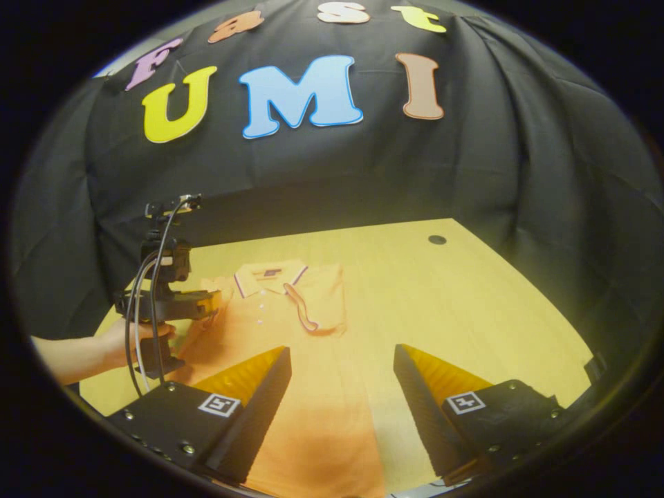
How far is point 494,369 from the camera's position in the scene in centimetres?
21.5

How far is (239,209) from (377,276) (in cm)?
48.1

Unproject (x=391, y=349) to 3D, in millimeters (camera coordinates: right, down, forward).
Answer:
(89, 172, 294)

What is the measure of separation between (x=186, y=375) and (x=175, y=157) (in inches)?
28.18

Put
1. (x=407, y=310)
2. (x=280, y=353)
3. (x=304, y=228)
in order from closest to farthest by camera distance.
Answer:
(x=280, y=353), (x=407, y=310), (x=304, y=228)

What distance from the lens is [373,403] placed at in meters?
0.215

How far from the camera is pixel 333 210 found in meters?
0.675

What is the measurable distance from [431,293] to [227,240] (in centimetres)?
64.1

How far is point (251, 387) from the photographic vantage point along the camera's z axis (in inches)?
3.35

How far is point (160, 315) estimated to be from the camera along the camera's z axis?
7.60 inches

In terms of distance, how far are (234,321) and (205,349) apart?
0.283 feet

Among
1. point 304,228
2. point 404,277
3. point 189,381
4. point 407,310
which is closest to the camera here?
point 189,381

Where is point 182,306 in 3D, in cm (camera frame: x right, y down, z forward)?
(-18.8, 7.9, 22.2)

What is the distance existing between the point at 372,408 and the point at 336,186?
61.8 cm

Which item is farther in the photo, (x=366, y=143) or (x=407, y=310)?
(x=366, y=143)

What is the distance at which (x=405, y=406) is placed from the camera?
203 millimetres

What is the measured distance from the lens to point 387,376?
25.1cm

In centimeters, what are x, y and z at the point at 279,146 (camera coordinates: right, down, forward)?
(-15.7, -33.9, 57.0)

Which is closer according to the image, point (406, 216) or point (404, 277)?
point (404, 277)

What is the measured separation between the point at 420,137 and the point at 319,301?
0.601 metres

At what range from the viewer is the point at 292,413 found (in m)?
0.206

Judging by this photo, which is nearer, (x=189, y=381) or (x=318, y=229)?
(x=189, y=381)

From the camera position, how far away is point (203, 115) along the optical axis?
18.89 inches
